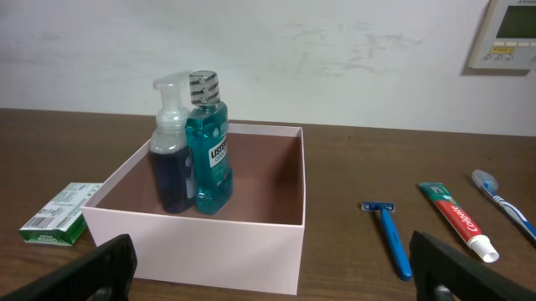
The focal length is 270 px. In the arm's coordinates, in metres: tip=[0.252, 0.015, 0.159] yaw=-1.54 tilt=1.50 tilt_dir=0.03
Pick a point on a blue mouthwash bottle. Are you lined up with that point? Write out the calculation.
Blue mouthwash bottle: at (208, 155)
Spot straight below the gripper: below the image
Error right in the image ≈ -0.064 m
Error up in the image ≈ 0.206 m
Image right, in the arm's axes = (cos(yaw), sin(yaw)) = (cos(-1.54), sin(-1.54)) = (0.031, -1.000)
Image up, in the arm's axes = (-sin(yaw), cos(yaw)) = (1.000, 0.031)
Move = error right × image right + error up × image up = -0.064 × (0.031, -1.000) + 0.206 × (1.000, 0.031) = (0.204, 0.070) m
Target = tip + move = (0.252, 0.015) + (0.204, 0.070) = (0.456, 0.085) m
Length of the move = √(0.204² + 0.070²) = 0.216 m
Lined up (within 0.02 m)? 0.216 ≥ 0.02, so no
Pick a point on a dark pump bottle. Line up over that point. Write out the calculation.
Dark pump bottle: at (172, 163)
Spot straight below the gripper: below the image
Error right in the image ≈ -0.108 m
Error up in the image ≈ 0.204 m
Image right, in the arm's axes = (cos(yaw), sin(yaw)) = (cos(-1.54), sin(-1.54)) = (0.031, -1.000)
Image up, in the arm's axes = (-sin(yaw), cos(yaw)) = (1.000, 0.031)
Move = error right × image right + error up × image up = -0.108 × (0.031, -1.000) + 0.204 × (1.000, 0.031) = (0.201, 0.114) m
Target = tip + move = (0.252, 0.015) + (0.201, 0.114) = (0.453, 0.129) m
Length of the move = √(0.201² + 0.114²) = 0.231 m
Lined up already (within 0.02 m)? 0.231 ≥ 0.02, so no
